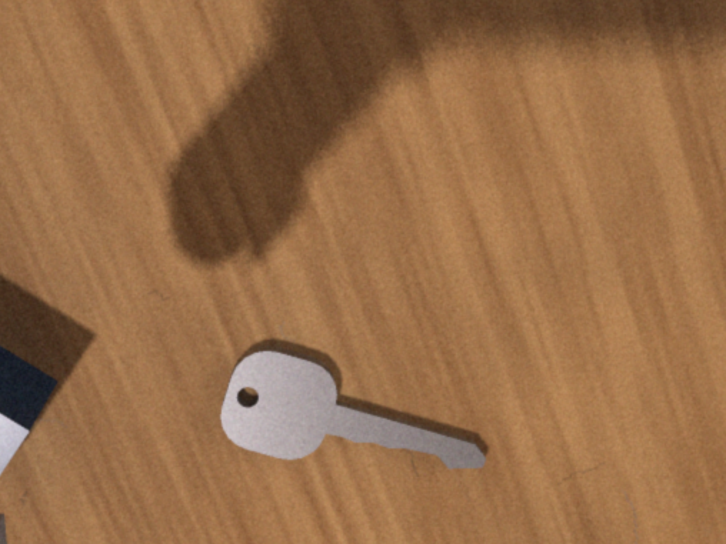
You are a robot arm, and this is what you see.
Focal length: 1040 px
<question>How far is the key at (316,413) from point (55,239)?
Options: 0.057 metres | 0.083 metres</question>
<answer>0.057 metres</answer>
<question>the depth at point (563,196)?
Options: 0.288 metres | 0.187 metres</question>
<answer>0.187 metres</answer>
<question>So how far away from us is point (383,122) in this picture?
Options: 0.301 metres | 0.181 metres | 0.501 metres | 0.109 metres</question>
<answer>0.181 metres</answer>
